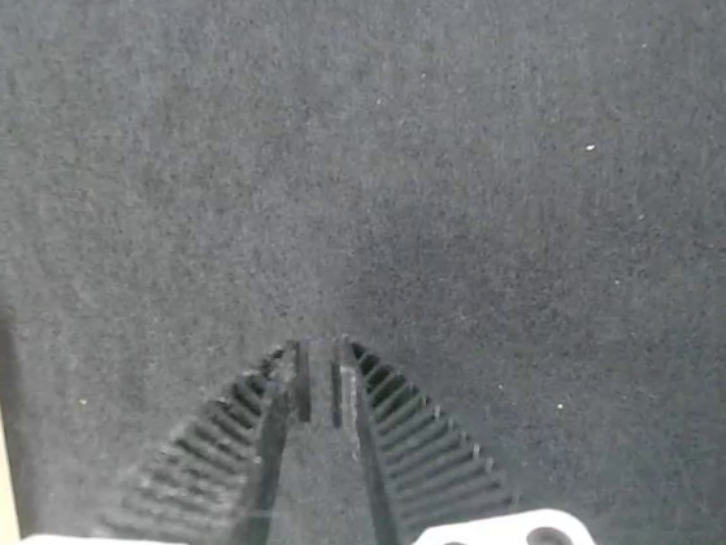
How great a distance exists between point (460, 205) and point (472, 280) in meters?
0.018

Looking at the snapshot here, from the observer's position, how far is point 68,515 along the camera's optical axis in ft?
0.480

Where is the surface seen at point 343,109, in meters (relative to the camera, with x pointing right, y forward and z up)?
(-0.004, 0.136, 0.037)

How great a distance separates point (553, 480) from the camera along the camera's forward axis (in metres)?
0.145

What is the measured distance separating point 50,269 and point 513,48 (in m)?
0.119

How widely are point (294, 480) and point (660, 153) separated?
0.380 ft

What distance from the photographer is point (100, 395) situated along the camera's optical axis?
14.3 cm

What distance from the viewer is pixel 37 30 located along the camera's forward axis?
13.4cm

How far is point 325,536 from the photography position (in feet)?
0.479

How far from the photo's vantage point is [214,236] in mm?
139

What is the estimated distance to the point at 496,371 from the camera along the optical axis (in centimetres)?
14.2

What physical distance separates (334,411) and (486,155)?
0.070 meters

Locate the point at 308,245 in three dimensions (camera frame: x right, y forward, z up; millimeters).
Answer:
(-13, 139, 6)

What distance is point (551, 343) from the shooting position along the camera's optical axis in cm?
14.1

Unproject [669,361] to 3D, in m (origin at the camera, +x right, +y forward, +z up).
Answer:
(0.073, 0.141, -0.021)

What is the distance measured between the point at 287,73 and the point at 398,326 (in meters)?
0.064

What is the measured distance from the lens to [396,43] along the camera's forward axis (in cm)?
13.4

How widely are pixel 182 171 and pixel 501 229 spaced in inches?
2.98
